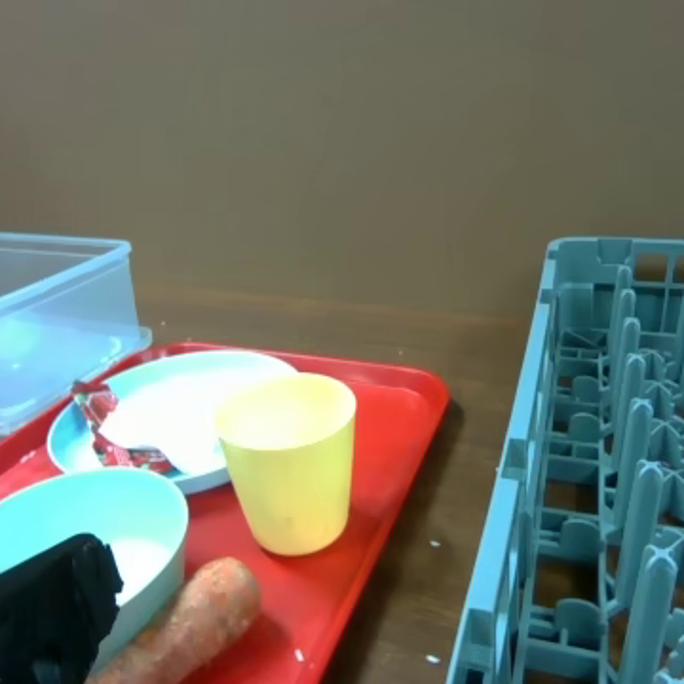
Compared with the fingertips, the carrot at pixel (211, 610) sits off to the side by 9 centimeters to the left.
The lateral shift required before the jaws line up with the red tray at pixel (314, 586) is 5 centimeters to the left.
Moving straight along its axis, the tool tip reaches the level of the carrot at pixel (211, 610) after 13 centimeters.
